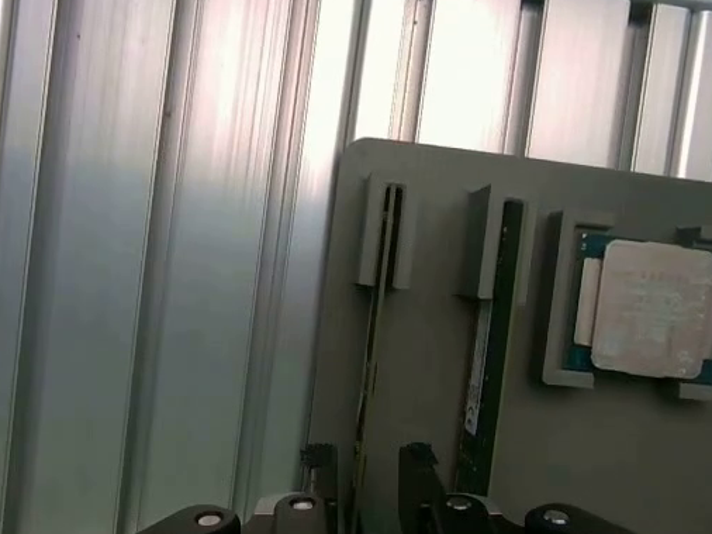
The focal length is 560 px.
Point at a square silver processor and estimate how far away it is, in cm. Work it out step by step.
Pixel: (656, 321)
Endpoints: (648, 375), (667, 244)
Size in the image = sqrt((667 - 648)^2 + (375 - 244)^2) = 132 px
Physical size: about 4.3 cm
Distance from the camera = focal length * physical size / size in the image = 560 * 4.3 / 132 = 18.2 cm
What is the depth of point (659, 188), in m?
0.193
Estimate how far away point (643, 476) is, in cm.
19.4
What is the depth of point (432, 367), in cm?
19.0
